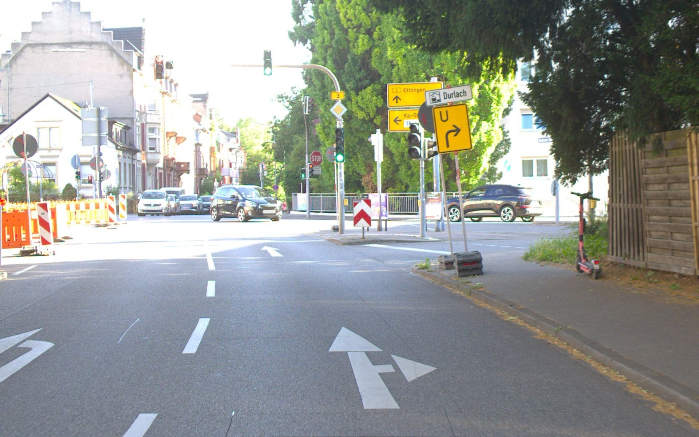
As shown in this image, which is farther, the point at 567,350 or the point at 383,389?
the point at 567,350

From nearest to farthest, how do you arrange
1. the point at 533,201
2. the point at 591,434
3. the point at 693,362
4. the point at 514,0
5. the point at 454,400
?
the point at 591,434 < the point at 454,400 < the point at 693,362 < the point at 514,0 < the point at 533,201

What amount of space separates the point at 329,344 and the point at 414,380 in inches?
80.2

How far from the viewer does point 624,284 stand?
1530cm

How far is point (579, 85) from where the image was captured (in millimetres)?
18618

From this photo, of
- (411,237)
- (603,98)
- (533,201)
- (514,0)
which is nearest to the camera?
(514,0)

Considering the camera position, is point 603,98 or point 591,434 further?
point 603,98

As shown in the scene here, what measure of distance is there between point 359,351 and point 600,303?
3.71 m

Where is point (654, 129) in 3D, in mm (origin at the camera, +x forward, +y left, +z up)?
(15755, -3880, 1068)

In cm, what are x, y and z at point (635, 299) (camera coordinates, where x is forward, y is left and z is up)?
(1355, -313, -92)

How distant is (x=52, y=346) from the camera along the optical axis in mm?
11070

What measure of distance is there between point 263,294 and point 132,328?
3.87 meters

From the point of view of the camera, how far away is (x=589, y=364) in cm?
995

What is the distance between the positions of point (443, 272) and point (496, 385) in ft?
33.9

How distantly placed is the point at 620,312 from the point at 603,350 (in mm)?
1956

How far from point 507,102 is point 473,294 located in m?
49.2

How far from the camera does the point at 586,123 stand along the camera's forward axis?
18.7 m

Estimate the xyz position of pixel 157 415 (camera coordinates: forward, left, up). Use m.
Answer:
(7.83, 1.19, -1.26)

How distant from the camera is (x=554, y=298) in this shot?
14.2m

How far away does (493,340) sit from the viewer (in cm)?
1148

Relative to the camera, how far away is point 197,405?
8.26 m

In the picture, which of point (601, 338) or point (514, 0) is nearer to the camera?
point (601, 338)

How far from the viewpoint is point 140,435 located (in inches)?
290
